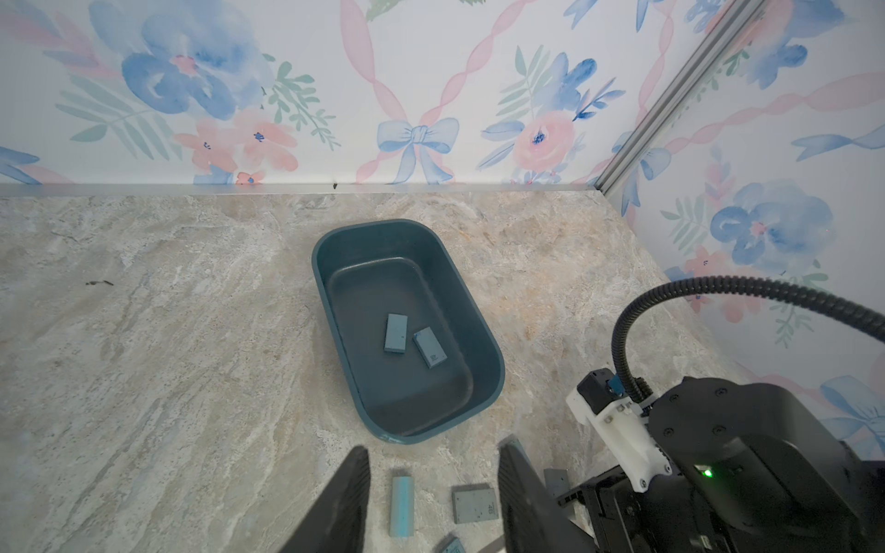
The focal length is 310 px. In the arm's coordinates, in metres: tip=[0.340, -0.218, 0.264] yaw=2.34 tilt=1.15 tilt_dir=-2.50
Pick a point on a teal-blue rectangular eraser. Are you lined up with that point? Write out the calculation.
Teal-blue rectangular eraser: at (404, 485)
Going straight down, the gripper lands at: (363, 512)
Gap right in the picture ≈ 0.033 m
Gap up in the picture ≈ 0.020 m
Picture right, in the arm's axes = (cos(yaw), sin(yaw)) = (cos(2.34), sin(2.34)) = (-0.696, 0.718)
Picture up, in the arm's axes = (-sin(yaw), cos(yaw)) = (-0.718, -0.696)
Move = gap right · picture right + gap up · picture up = 0.033 · (-0.696, 0.718) + 0.020 · (-0.718, -0.696) = (-0.037, 0.010) m
Target = tip + move = (0.340, -0.218) + (-0.037, 0.010) = (0.303, -0.208) m
Distance to move = √((-0.037)² + 0.010²) = 0.038 m
Lined up (within 0.02 m)? 0.038 ≥ 0.02, so no
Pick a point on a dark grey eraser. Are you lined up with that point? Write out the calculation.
Dark grey eraser: at (394, 340)
Going straight down, the gripper lands at: (363, 512)
Gap right in the picture ≈ 0.013 m
Gap up in the picture ≈ 0.157 m
Picture right, in the arm's axes = (cos(yaw), sin(yaw)) = (cos(2.34), sin(2.34)) = (-0.696, 0.718)
Picture up, in the arm's axes = (-sin(yaw), cos(yaw)) = (-0.718, -0.696)
Move = gap right · picture right + gap up · picture up = 0.013 · (-0.696, 0.718) + 0.157 · (-0.718, -0.696) = (-0.122, -0.100) m
Target = tip + move = (0.340, -0.218) + (-0.122, -0.100) = (0.218, -0.318) m
Distance to move = √((-0.122)² + (-0.100)²) = 0.158 m
Lined up (within 0.02 m)? 0.158 ≥ 0.02, so no
